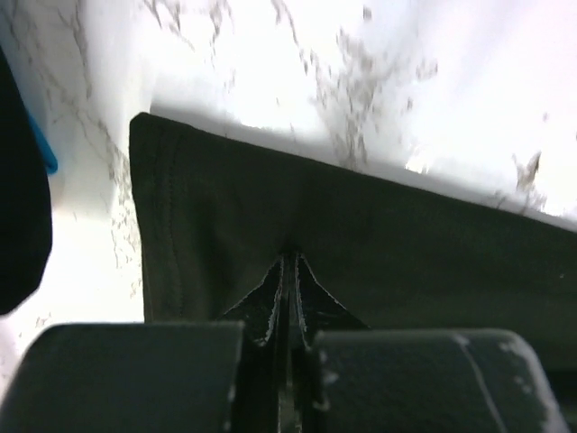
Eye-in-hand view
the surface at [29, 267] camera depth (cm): 12
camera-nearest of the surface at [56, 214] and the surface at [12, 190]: surface at [12, 190]
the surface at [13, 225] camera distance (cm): 11
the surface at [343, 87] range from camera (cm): 12
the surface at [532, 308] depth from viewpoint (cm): 14
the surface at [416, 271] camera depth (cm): 14
